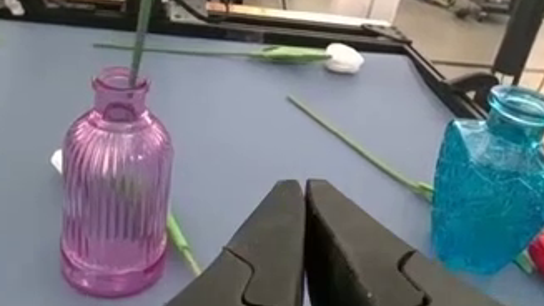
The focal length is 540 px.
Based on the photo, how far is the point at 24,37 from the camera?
1.976ft

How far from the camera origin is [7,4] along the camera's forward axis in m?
0.63

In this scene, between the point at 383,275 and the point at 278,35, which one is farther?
the point at 278,35

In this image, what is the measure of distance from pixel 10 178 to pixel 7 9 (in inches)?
13.49

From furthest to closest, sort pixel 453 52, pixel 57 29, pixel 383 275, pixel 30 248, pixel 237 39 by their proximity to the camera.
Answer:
pixel 453 52, pixel 237 39, pixel 57 29, pixel 30 248, pixel 383 275

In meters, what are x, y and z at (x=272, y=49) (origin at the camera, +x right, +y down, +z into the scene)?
(0.000, -0.132, 0.679)

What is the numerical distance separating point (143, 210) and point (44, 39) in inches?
15.75

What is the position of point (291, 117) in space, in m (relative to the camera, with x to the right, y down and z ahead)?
(0.020, -0.037, 0.551)

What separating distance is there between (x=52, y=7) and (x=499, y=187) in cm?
55.4

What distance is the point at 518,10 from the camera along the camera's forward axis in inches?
102.55

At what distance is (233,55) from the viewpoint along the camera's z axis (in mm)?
661

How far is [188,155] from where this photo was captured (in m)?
0.46

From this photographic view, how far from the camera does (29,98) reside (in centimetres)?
49.2

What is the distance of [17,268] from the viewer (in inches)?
12.72

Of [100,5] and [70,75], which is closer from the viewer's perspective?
[70,75]

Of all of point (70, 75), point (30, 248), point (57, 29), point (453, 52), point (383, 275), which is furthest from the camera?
point (453, 52)

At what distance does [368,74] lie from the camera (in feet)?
2.25

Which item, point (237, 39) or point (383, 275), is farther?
point (237, 39)

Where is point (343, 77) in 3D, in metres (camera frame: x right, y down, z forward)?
(0.087, -0.094, 0.663)

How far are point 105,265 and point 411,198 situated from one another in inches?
10.51

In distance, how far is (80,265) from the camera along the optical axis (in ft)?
1.01

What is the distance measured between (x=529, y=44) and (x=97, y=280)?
2.79 meters

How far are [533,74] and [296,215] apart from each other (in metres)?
3.76
